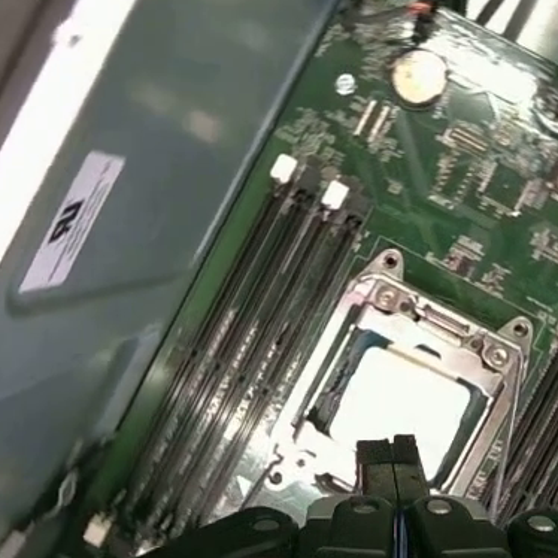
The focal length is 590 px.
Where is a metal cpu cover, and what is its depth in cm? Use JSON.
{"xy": [412, 367], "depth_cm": 21.7}
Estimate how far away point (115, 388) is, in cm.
21.8
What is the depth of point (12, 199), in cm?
7.7
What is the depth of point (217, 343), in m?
0.225
